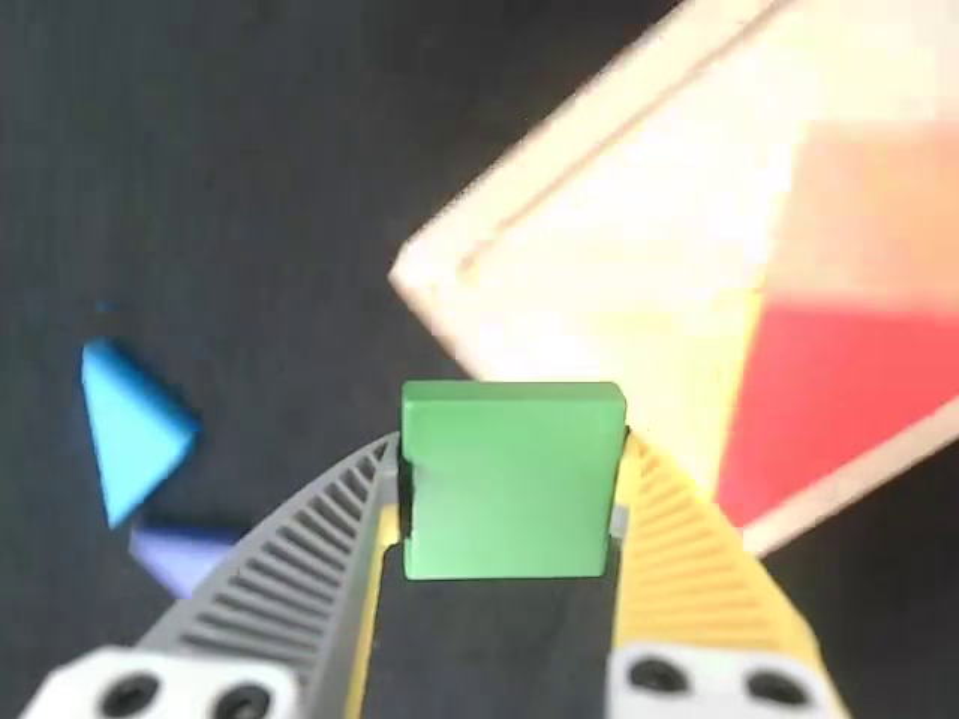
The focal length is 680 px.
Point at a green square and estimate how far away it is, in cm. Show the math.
Position in the image: (514, 460)
Endpoints: (412, 480), (613, 480)
Size in the image = 613 − 412 = 201 px
Actual size ≈ 3.5 cm
Depth = focal length × actual size / size in the image = 680 × 3.5 / 201 = 11.8 cm
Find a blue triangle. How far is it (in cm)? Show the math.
Position in the image: (144, 435)
Endpoints: (93, 435), (190, 418)
Size in the image = √((190 − 93)² + (435 − 418)²) = 98 px
Actual size ≈ 2.4 cm
Depth = focal length × actual size / size in the image = 680 × 2.4 / 98 = 16.7 cm
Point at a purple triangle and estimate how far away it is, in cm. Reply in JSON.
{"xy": [177, 557], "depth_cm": 18.1}
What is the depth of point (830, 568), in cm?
18.3
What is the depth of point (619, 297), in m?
0.155
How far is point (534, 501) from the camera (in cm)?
11.8
